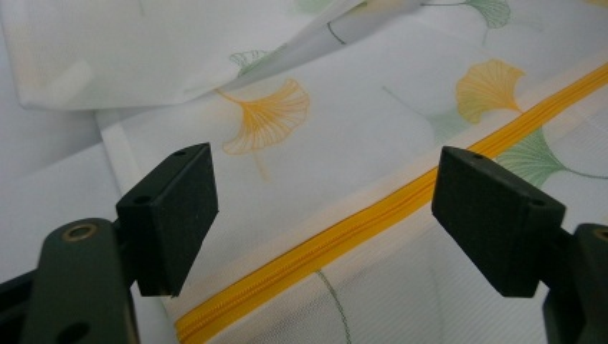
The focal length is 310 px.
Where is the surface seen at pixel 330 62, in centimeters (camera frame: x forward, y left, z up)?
(18.5, -1.6, 6.6)

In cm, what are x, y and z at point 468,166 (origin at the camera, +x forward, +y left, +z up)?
(8.8, -4.7, 0.2)

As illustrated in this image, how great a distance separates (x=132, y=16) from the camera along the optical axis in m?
0.211

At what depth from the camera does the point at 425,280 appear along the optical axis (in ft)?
0.396

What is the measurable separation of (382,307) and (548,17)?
0.740 feet

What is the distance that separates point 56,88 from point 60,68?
17mm

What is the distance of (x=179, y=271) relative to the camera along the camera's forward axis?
0.075 meters

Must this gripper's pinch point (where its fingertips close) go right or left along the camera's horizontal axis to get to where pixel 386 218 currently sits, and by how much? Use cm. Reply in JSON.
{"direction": "right", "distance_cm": 3.1}

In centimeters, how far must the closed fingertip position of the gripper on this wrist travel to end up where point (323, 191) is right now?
3.6

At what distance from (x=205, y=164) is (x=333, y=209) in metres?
0.064

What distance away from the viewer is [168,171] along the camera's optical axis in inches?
3.12

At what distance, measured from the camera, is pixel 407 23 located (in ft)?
0.675

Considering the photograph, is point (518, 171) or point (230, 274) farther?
point (518, 171)

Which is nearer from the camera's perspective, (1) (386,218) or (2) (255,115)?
(1) (386,218)

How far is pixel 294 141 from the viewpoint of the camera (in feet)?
0.510

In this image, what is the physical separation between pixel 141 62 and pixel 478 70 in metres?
0.200

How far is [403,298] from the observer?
4.61 inches

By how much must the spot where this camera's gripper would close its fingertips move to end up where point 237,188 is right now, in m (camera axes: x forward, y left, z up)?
(0.034, 0.035, -0.012)

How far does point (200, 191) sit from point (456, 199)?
2.95 inches

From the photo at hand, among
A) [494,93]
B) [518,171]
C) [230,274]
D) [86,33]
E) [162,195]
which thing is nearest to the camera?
[162,195]

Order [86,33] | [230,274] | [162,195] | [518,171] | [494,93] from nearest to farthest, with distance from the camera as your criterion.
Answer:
[162,195]
[230,274]
[518,171]
[494,93]
[86,33]

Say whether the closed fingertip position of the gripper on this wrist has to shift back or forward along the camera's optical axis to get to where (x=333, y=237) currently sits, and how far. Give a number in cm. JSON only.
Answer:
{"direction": "forward", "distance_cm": 2.2}

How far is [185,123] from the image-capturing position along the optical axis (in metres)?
0.161

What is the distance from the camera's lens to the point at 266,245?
0.128 m

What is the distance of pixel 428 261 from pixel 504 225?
5.3cm

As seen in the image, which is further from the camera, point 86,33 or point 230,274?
point 86,33

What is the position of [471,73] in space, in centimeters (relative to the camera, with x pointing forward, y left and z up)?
(18.0, -9.7, 5.7)
